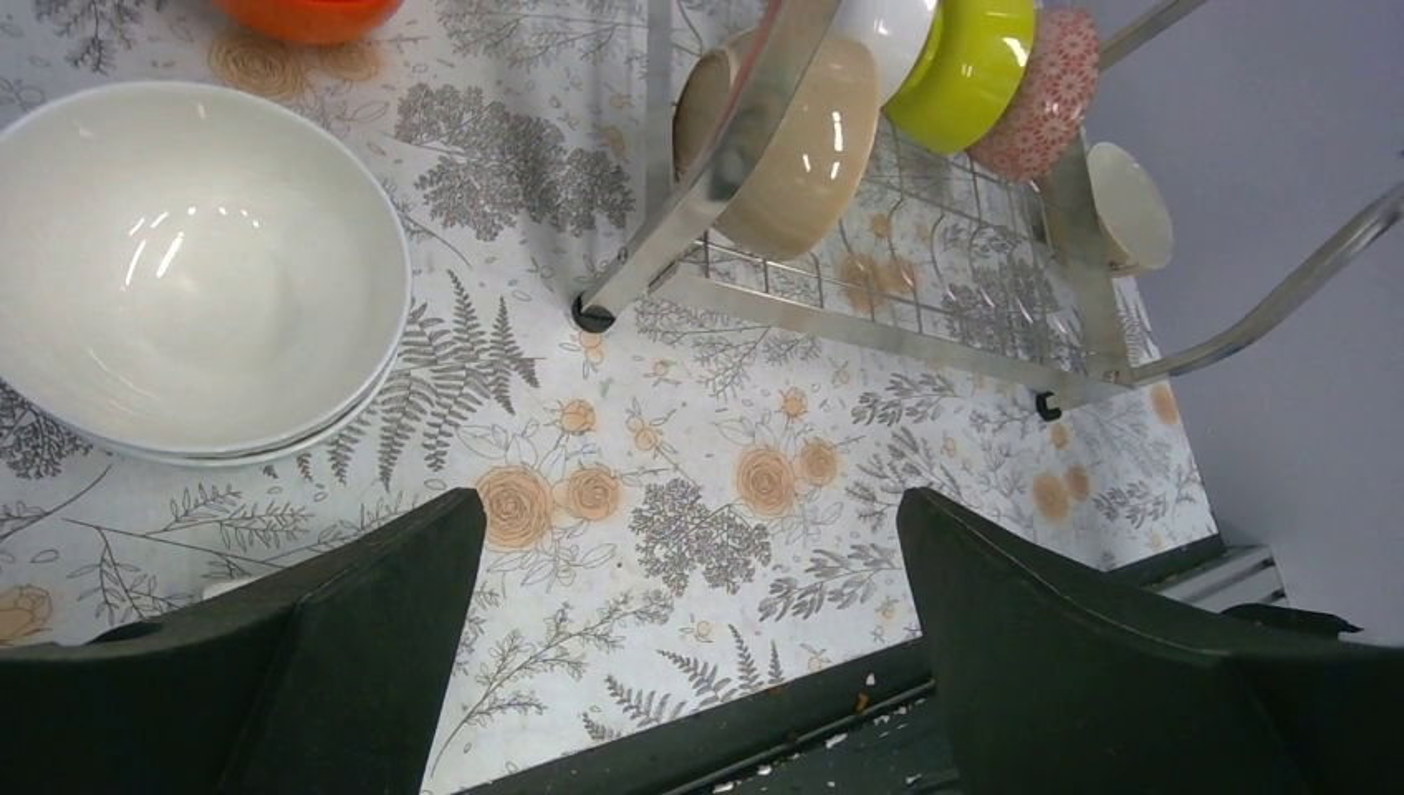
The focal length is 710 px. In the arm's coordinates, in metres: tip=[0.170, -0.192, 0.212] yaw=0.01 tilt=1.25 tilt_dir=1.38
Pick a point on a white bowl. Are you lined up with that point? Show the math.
White bowl: at (207, 247)
Going straight down, the gripper lands at: (468, 570)
Offset right in the image ≈ -0.114 m
Offset up in the image ≈ 0.104 m
Image right, in the arm's axes = (cos(yaw), sin(yaw)) = (cos(0.01), sin(0.01)) = (1.000, 0.010)
Image up, in the arm's axes = (-sin(yaw), cos(yaw)) = (-0.010, 1.000)
Move = offset right * image right + offset up * image up = -0.114 * (1.000, 0.010) + 0.104 * (-0.010, 1.000) = (-0.115, 0.103) m
New position = tip + move = (0.170, -0.192) + (-0.115, 0.103) = (0.055, -0.089) m
Distance to move = sqrt((-0.115)^2 + 0.103^2) = 0.154 m
Lined up (within 0.02 m)? 0.154 >= 0.02, so no
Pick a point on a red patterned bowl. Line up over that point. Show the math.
Red patterned bowl: at (1035, 131)
Going straight down, the gripper lands at: (468, 570)
Offset right in the image ≈ 0.307 m
Offset up in the image ≈ 0.285 m
Image right, in the arm's axes = (cos(yaw), sin(yaw)) = (cos(0.01), sin(0.01)) = (1.000, 0.010)
Image up, in the arm's axes = (-sin(yaw), cos(yaw)) = (-0.010, 1.000)
Move = offset right * image right + offset up * image up = 0.307 * (1.000, 0.010) + 0.285 * (-0.010, 1.000) = (0.304, 0.288) m
New position = tip + move = (0.170, -0.192) + (0.304, 0.288) = (0.474, 0.096) m
Distance to move = sqrt(0.304^2 + 0.288^2) = 0.419 m
Lined up to begin with (within 0.02 m)? 0.419 >= 0.02, so no
